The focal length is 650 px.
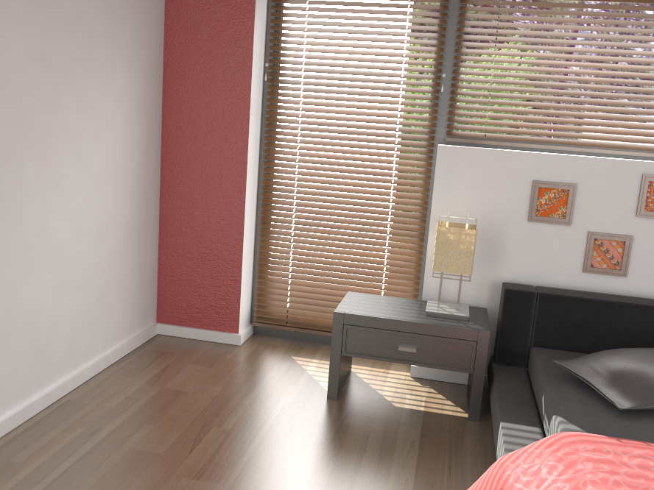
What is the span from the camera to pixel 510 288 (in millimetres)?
3063

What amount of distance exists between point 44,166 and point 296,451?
150cm

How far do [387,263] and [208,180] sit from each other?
1.08 m

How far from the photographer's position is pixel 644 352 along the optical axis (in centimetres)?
259

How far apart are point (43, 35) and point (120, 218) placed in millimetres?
993

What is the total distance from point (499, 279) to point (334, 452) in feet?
4.10

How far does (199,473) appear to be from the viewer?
7.69ft

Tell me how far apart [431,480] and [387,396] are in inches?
28.9

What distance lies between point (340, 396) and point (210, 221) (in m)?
1.22

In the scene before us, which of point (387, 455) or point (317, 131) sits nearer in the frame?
point (387, 455)

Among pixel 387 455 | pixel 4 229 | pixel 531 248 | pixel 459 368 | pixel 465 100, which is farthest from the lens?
pixel 465 100

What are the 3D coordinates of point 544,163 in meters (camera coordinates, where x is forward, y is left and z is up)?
(3.11, -1.04, 0.39)

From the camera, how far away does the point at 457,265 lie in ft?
9.76

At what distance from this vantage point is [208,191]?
3.58 m

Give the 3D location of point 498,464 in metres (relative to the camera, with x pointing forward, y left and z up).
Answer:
(2.16, -0.57, -0.73)

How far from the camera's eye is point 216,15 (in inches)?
134

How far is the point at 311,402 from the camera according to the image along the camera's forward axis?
3007 millimetres

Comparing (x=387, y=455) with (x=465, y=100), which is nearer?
(x=387, y=455)

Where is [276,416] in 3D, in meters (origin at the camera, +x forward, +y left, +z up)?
(2.84, 0.22, -0.74)

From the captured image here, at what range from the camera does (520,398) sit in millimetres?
2748

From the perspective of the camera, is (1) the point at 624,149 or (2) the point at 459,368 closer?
(2) the point at 459,368

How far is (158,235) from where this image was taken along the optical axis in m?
3.68

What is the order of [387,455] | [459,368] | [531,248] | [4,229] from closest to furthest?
[4,229]
[387,455]
[459,368]
[531,248]
